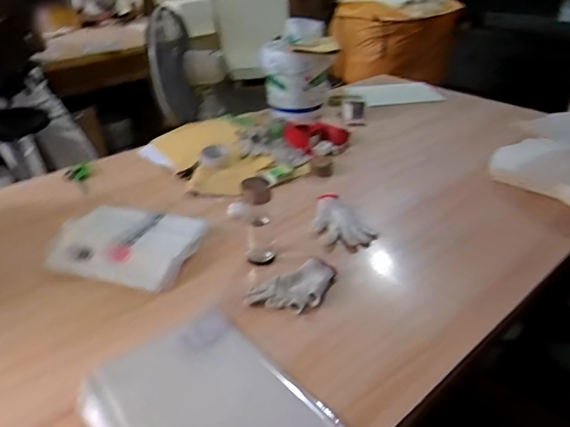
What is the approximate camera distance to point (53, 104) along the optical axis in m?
2.331

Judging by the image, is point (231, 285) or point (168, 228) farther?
point (168, 228)

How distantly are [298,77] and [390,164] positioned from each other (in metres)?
0.428

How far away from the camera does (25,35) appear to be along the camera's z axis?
6.741 feet

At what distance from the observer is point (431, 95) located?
177.3cm

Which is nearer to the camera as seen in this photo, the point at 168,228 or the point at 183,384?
the point at 183,384

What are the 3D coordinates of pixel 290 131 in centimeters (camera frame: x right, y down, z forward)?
(1.6, -26.2, 138.4)

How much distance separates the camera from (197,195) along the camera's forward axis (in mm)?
1183

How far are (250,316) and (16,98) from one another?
2088 mm

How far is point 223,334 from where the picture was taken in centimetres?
75.8

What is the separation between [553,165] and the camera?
1.048m

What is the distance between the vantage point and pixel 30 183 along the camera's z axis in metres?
1.241

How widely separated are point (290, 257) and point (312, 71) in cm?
76.7

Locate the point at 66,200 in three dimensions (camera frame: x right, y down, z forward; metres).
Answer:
(-0.598, -0.034, 1.192)

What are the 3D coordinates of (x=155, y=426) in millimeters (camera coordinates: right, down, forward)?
(-188, 309, 633)

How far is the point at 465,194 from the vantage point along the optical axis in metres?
1.213

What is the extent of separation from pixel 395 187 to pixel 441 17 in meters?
1.394

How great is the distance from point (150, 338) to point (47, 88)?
6.539ft

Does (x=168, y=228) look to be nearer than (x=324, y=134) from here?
Yes

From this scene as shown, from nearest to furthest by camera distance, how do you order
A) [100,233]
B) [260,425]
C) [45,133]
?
[260,425] < [100,233] < [45,133]

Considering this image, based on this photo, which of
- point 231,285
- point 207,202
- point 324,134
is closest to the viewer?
point 231,285

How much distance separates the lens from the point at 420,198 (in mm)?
1354

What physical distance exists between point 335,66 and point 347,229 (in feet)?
4.774
